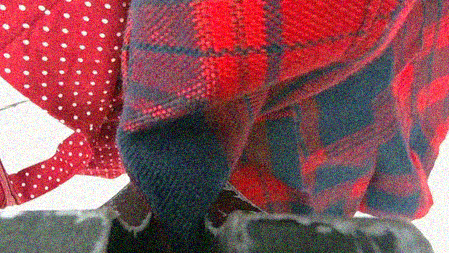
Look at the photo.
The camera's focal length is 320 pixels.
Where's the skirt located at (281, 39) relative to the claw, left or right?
right
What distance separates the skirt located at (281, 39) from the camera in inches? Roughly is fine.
3 inches
